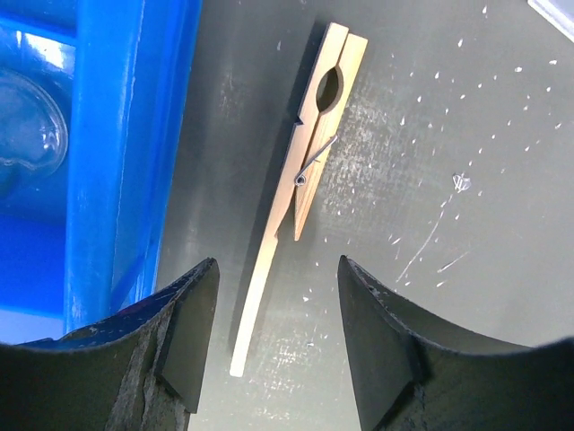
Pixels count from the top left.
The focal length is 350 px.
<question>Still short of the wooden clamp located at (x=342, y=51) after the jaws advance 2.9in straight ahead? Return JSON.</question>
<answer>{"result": false}</answer>
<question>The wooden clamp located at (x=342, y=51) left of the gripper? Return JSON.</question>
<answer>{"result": false}</answer>
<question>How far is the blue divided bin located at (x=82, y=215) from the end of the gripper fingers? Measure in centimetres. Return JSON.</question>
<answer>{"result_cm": 8.1}</answer>
